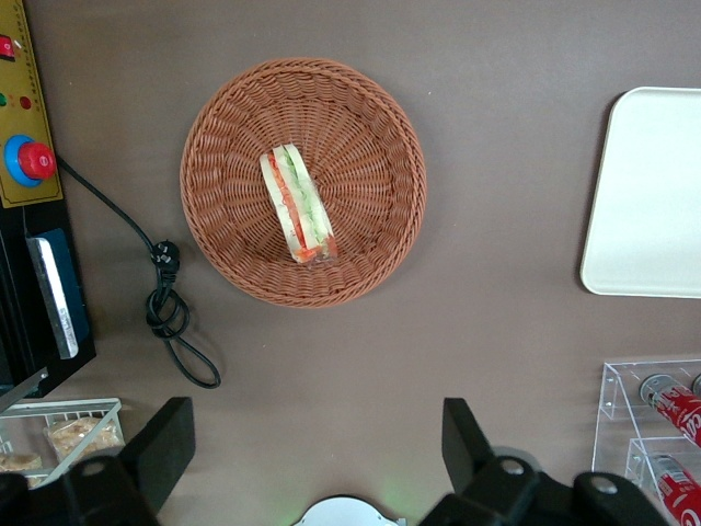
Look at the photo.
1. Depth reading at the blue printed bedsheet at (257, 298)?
blue printed bedsheet not visible
2. Give a pixel on the cream tray, and its distance along the optical axis in centimetres.
(646, 192), 54.8 cm
3. For this image, determine the depth of pixel (180, 229).
57.4 cm
4. Do you have the reddish-brown wicker basket in sight? Reply YES or NO.
YES
